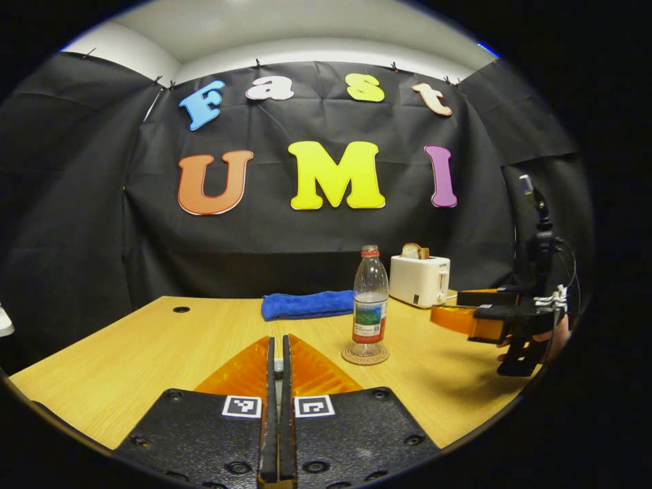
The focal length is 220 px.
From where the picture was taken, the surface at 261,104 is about 29.2 inches away.
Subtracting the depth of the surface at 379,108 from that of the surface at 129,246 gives -8.1 inches.
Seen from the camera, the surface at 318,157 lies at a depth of 29.5 inches.
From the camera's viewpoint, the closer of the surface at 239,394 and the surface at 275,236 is the surface at 239,394.
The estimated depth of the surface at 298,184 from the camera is 29.0 inches.
